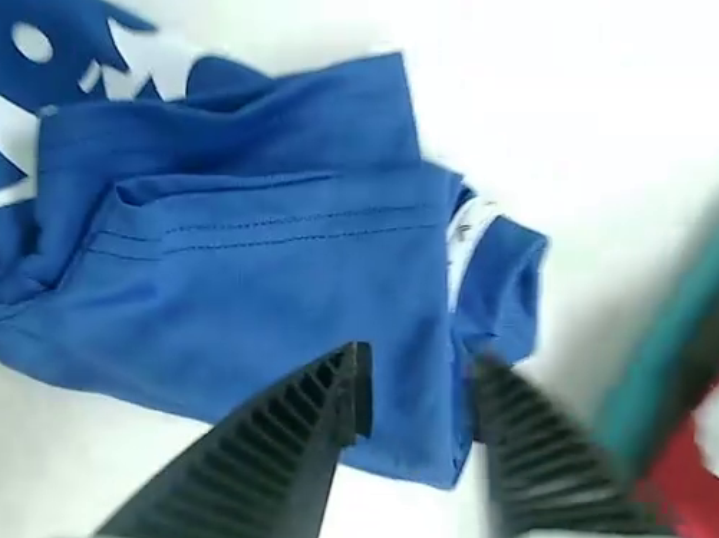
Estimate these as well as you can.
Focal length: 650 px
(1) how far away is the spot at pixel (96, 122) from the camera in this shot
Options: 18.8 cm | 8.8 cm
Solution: 18.8 cm
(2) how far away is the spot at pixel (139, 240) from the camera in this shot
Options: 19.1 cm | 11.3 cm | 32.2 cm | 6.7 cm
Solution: 19.1 cm
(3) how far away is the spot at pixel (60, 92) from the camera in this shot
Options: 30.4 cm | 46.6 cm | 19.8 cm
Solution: 19.8 cm
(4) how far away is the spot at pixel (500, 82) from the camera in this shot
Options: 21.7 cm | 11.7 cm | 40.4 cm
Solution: 21.7 cm
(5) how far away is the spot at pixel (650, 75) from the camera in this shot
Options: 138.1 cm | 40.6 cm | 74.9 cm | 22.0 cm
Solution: 22.0 cm
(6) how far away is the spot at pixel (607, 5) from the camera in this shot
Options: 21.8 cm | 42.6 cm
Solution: 21.8 cm
